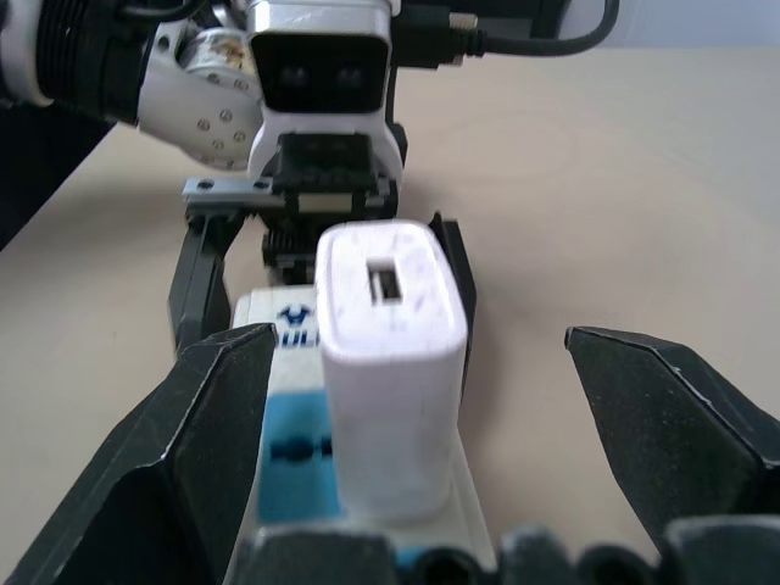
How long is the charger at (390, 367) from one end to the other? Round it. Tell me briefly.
The actual length of the charger at (390, 367) is close to 6 centimetres.
